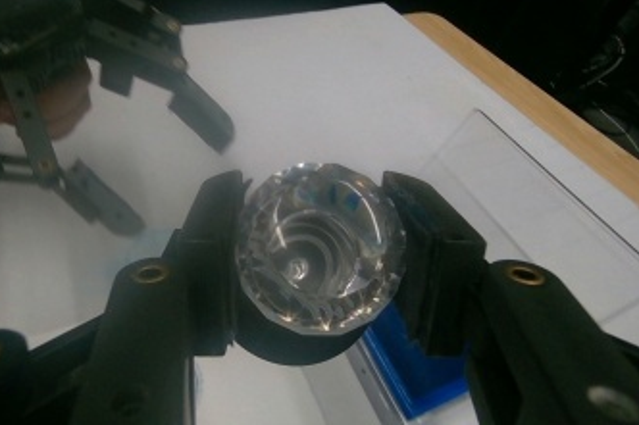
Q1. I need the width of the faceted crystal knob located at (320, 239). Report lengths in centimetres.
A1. 3.4 centimetres.

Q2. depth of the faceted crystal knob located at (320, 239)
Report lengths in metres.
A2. 0.087 metres.

